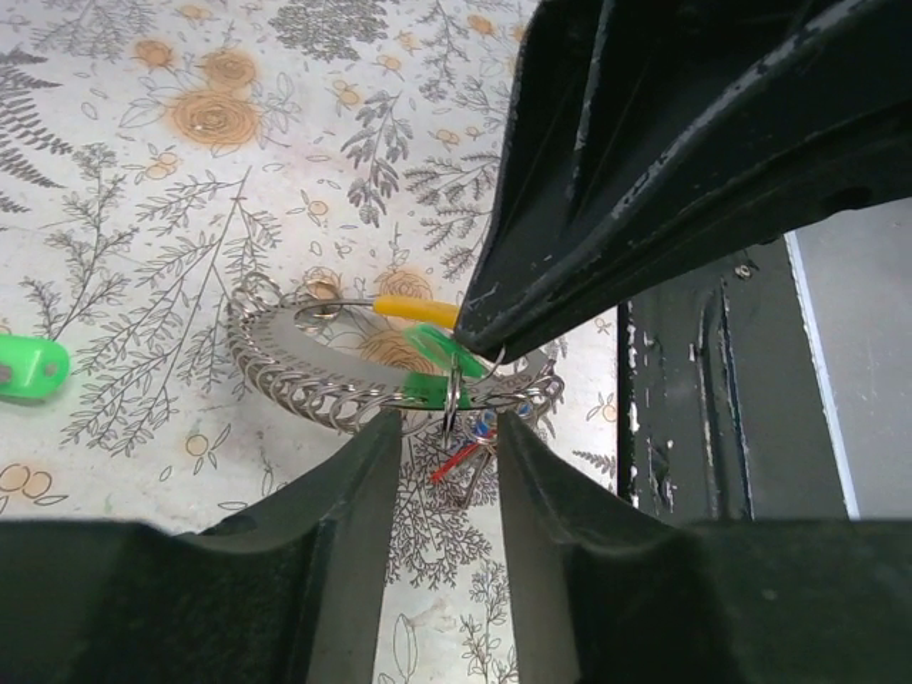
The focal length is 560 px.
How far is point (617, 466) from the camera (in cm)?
25.7
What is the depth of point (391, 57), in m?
0.351
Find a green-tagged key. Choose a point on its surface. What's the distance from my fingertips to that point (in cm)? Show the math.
Where the fingertips would meet: pixel (445, 418), depth ≈ 14.9 cm
Green-tagged key: pixel (33, 362), depth ≈ 19.6 cm
Forward = object depth - fingertip depth = 19.6 - 14.9 = 4.7 cm
Right of the fingertips ≈ -14.9 cm
Down from the fingertips ≈ -1.4 cm
Total distance = √(forward² + right² + down²) = √(4.7² + (-14.9)² + (-1.4)²) = 15.7 cm
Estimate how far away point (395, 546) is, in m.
0.212
